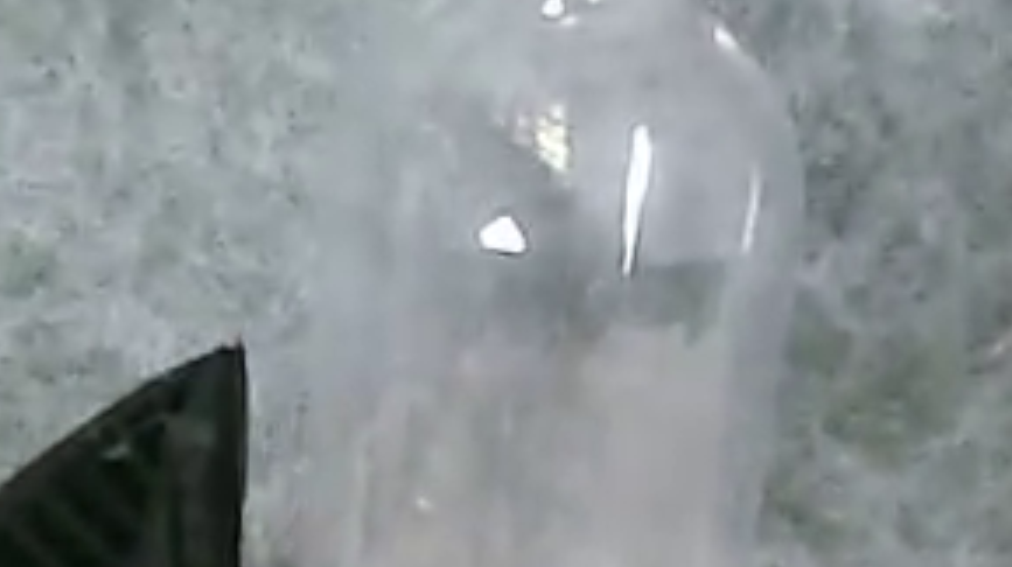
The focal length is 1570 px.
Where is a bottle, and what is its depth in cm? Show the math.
Location: (579, 288)
Endpoints: (306, 375), (771, 433)
Size in the image = √((771 − 306)² + (433 − 375)²) = 469 px
True size ≈ 5.0 cm
Depth = focal length × true size / size in the image = 1570 × 5.0 / 469 = 16.7 cm
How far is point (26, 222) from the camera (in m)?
0.16
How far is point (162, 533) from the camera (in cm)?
11.3
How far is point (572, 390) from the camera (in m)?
0.16
